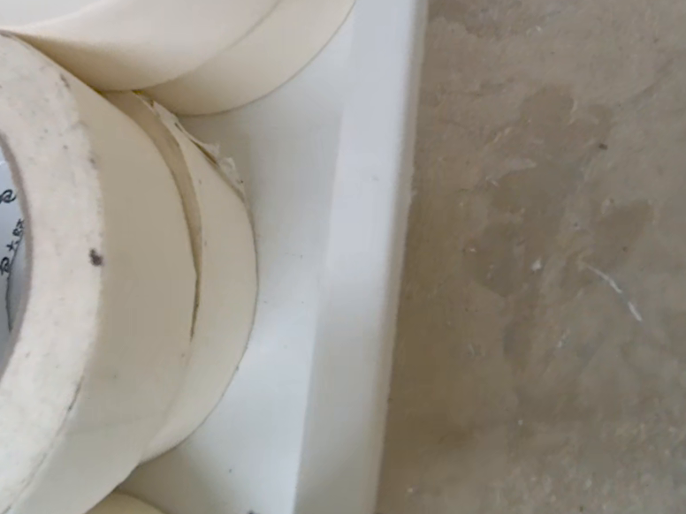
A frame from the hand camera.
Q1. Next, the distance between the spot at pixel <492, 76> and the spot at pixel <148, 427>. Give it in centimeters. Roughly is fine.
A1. around 13 centimeters

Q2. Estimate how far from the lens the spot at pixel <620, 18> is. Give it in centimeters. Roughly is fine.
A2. around 17 centimeters

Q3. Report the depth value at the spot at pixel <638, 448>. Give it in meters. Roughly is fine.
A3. around 0.16 meters

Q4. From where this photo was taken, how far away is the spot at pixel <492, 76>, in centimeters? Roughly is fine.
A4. around 18 centimeters

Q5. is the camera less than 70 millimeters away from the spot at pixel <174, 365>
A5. no

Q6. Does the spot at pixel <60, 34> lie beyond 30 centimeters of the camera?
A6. no

